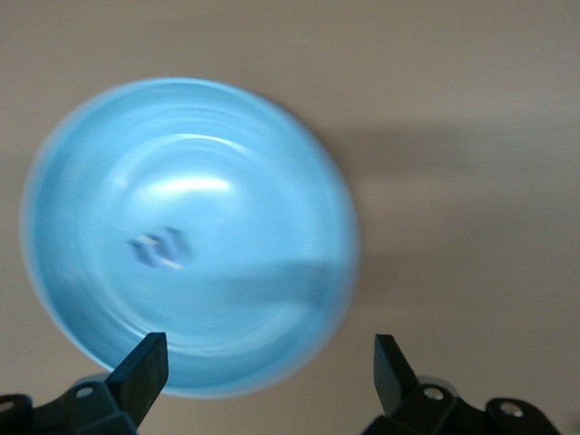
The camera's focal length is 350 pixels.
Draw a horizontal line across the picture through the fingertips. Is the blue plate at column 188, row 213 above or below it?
above
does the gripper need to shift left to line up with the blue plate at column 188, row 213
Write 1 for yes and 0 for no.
1
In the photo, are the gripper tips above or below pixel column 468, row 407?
above
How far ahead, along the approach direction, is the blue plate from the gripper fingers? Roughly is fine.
67 millimeters
